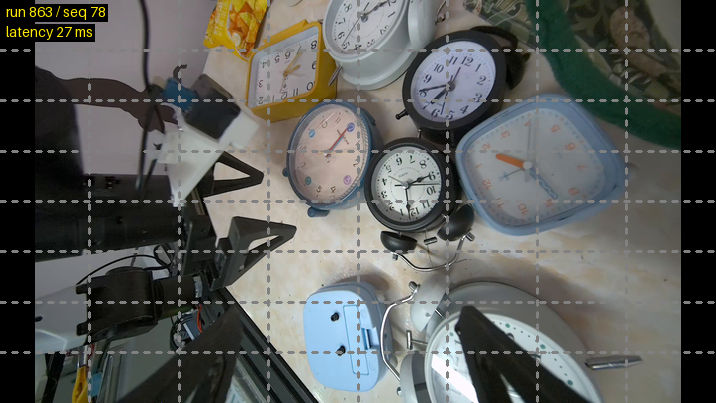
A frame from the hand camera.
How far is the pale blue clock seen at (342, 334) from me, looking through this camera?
0.231 m, roughly.

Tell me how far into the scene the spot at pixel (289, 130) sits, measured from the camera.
0.361 m, roughly.

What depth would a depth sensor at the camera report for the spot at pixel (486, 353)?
0.078 m, roughly.

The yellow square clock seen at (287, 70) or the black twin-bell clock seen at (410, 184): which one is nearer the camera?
the black twin-bell clock

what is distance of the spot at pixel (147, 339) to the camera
0.507 m or so.

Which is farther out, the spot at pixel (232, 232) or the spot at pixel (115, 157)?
It would be the spot at pixel (115, 157).

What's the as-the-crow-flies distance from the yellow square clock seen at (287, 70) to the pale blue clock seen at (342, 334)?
~0.342 m

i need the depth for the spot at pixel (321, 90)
That's 0.300 m.

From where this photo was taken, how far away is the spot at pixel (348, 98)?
I'd say 0.311 m.

